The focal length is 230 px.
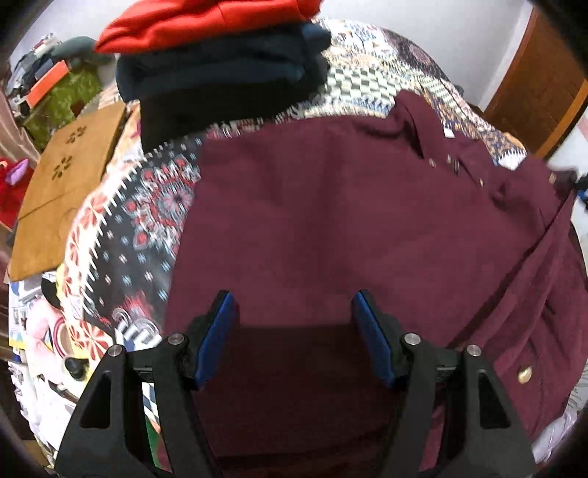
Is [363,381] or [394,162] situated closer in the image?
[363,381]

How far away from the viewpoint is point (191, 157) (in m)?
0.198

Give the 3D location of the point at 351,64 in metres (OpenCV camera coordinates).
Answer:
(0.093, -0.285, 0.281)

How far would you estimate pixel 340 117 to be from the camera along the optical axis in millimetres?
210

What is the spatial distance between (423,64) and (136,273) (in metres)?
0.826

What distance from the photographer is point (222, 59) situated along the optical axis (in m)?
0.167

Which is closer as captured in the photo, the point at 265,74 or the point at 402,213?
the point at 402,213

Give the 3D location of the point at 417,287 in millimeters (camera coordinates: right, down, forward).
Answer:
(79, 32, 128)

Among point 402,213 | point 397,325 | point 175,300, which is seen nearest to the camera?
point 397,325

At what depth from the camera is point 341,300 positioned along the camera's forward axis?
13.2 centimetres

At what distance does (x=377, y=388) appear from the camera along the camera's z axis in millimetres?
104

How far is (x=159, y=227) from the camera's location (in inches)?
6.27

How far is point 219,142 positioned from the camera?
0.619ft

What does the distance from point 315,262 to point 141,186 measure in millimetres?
168

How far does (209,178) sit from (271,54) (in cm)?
14.6

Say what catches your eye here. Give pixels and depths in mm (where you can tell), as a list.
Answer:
- large maroon jacket (330, 220): 151 mm
- wooden door (544, 84)
- brown cardboard sheet (66, 184)
- patterned bedspread (139, 220): 156 mm

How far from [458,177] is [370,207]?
15.0 centimetres

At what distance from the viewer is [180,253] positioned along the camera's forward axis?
0.480 feet
